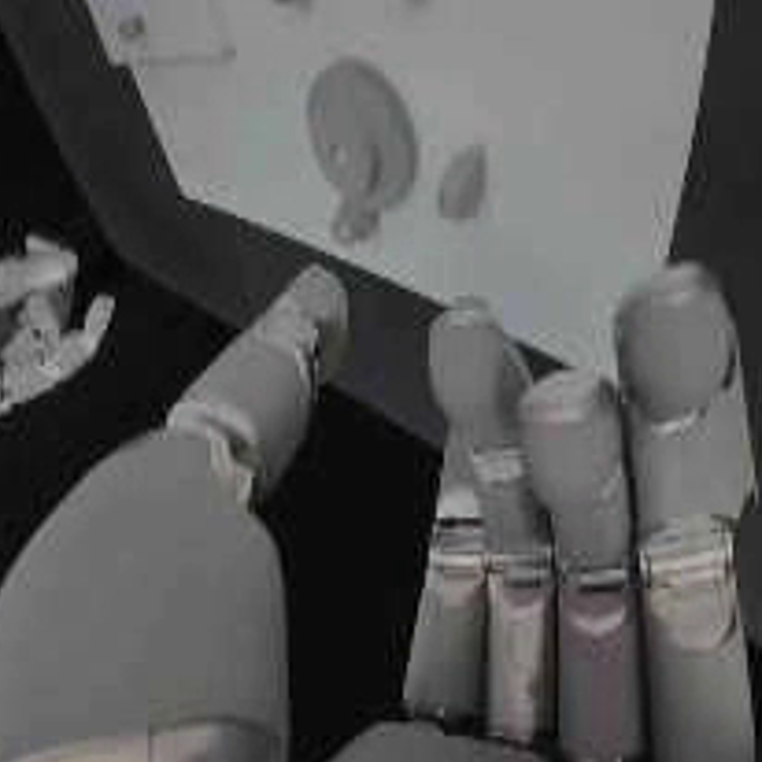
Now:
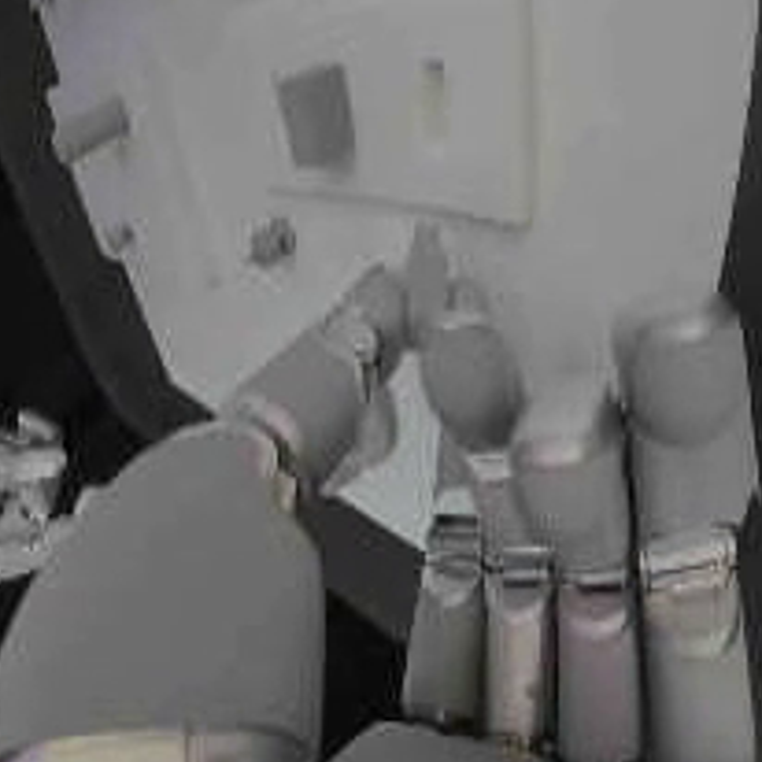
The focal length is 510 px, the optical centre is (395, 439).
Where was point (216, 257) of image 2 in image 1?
[230, 19]
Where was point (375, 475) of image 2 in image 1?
[391, 223]
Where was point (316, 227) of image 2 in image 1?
out of view
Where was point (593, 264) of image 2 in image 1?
out of view
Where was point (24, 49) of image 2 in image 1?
out of view
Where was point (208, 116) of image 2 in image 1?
out of view
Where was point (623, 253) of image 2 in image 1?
out of view
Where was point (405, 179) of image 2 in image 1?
out of view
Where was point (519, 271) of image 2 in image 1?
out of view
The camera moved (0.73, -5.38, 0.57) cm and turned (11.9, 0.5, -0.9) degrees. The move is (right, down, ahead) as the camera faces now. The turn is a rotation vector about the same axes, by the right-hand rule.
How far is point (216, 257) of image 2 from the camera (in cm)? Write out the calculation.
In image 1: (230, 19)
Lens distortion: too large to triangulate
Depth ≈ 26.5 cm
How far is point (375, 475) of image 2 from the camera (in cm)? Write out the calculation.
In image 1: (391, 223)
Lens distortion: too large to triangulate
Depth ≈ 28.4 cm
